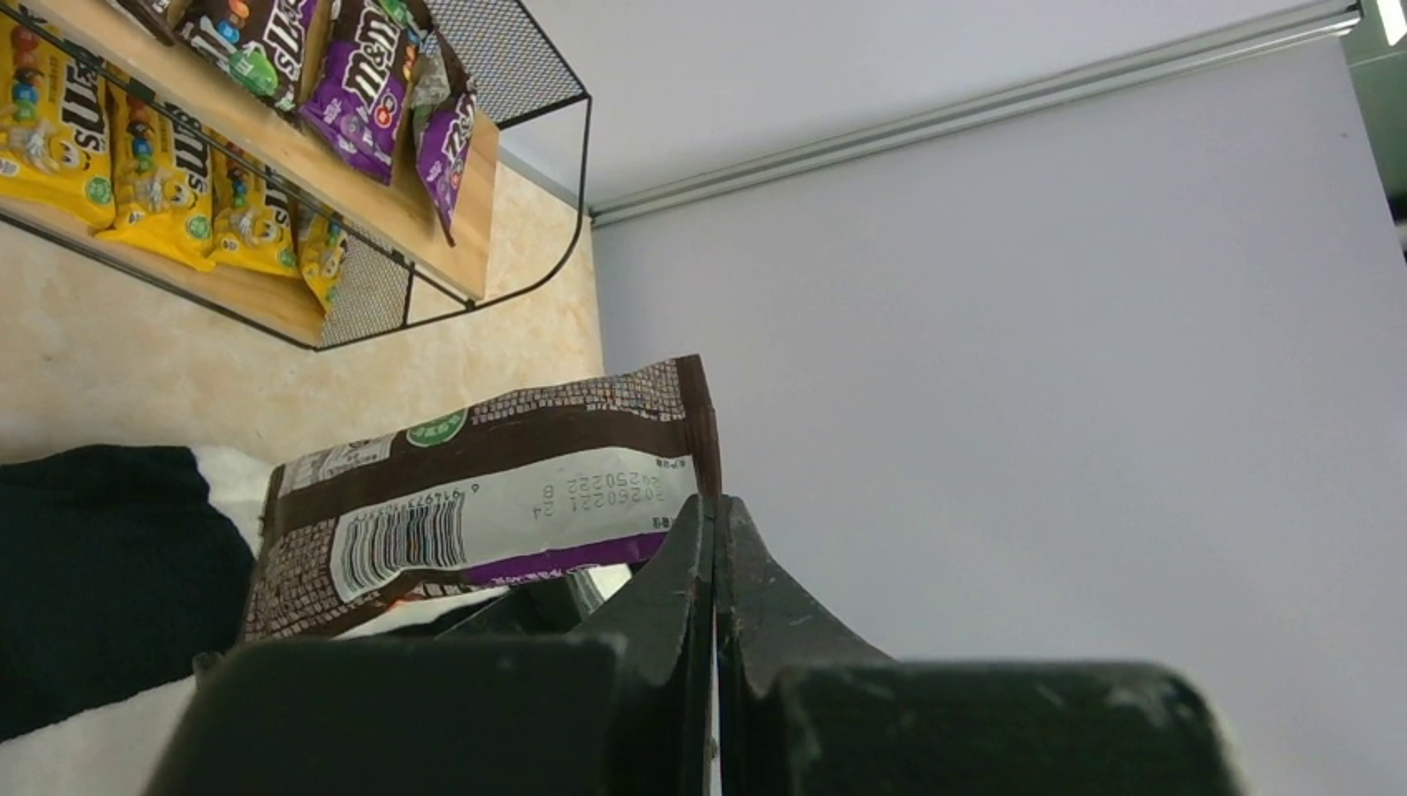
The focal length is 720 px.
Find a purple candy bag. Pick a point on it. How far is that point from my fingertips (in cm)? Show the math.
Where the fingertips would meet: at (715, 492), depth ≈ 14.9 cm
Purple candy bag: at (354, 108), depth ≈ 39.1 cm
Forward = object depth − fingertip depth = 39.1 − 14.9 = 24.2 cm
Right of the fingertips ≈ -19.9 cm
Down from the fingertips ≈ -17.9 cm
Total distance = √(forward² + right² + down²) = √(24.2² + (-19.9)² + (-17.9)²) = 36.1 cm
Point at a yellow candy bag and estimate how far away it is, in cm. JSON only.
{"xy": [55, 156], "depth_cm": 38.5}
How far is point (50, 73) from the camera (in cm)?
38.3
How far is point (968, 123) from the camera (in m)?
0.93
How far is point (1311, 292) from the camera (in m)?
0.79
